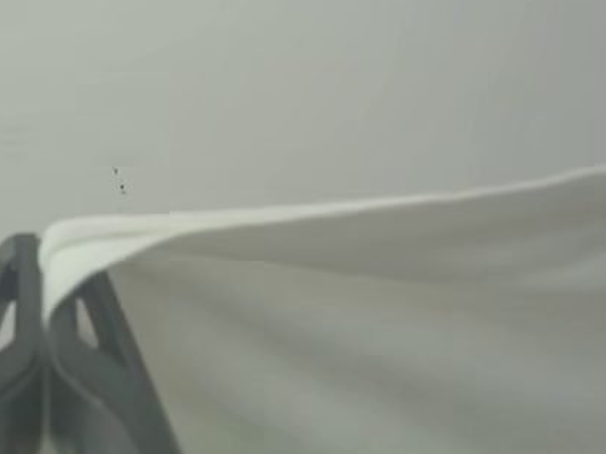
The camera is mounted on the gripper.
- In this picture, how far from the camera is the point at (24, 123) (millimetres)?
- Its depth is about 354 mm.
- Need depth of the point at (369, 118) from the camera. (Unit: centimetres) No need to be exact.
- About 40 cm.
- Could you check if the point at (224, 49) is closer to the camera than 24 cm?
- no
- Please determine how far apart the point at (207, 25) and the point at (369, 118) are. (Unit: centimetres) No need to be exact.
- Just about 10 cm.
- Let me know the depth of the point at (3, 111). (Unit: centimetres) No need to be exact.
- 35 cm or so.
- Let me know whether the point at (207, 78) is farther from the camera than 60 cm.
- no
